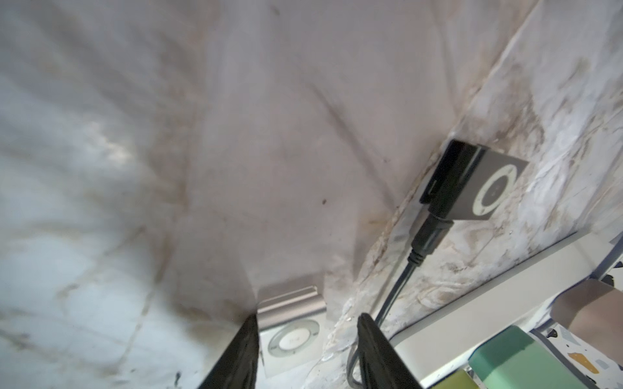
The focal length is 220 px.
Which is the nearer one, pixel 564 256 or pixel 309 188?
pixel 309 188

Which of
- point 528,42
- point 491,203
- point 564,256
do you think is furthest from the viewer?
point 564,256

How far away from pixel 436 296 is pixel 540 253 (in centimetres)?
12.7

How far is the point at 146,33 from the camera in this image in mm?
42

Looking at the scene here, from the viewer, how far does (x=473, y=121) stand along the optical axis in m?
0.085

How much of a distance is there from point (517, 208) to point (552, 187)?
2.9cm

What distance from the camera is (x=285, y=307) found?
0.089m

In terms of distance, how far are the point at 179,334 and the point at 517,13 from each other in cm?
15.4

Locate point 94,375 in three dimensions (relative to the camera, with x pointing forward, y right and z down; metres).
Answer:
(0.078, -0.077, 0.058)

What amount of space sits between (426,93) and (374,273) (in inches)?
3.15

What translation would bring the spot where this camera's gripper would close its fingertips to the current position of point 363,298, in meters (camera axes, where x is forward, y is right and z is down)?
(0.026, 0.031, -0.001)

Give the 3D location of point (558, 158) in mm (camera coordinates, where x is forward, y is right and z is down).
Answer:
(123, 141, -24)

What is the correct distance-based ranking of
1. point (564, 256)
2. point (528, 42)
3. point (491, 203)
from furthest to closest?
point (564, 256)
point (491, 203)
point (528, 42)

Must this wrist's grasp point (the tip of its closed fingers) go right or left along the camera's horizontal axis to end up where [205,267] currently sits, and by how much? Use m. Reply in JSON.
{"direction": "left", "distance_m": 0.034}

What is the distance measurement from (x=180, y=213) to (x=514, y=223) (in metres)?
0.193

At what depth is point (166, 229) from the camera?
0.203ft

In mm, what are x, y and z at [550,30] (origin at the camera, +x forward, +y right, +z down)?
(76, 84, -56)

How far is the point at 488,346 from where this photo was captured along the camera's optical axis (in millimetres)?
162

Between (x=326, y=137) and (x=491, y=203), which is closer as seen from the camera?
(x=326, y=137)

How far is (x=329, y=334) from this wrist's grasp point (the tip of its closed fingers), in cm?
4.1

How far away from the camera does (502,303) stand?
17.5cm

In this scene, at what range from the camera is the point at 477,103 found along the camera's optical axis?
81mm

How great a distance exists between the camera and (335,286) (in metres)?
0.106

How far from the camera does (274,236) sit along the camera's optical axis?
0.077 metres

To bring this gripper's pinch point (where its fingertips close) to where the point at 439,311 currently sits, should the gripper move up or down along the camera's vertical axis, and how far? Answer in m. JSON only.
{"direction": "down", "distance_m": 0.032}
